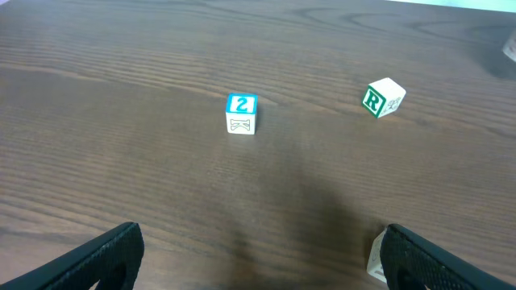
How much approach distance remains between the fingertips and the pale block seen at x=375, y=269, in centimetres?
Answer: approximately 6.0 centimetres
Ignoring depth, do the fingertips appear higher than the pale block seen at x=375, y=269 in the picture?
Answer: yes
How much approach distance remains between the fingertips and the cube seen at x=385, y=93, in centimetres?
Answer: approximately 20.9 centimetres
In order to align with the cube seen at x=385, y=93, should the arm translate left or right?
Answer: right
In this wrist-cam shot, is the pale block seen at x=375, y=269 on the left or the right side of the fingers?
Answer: right
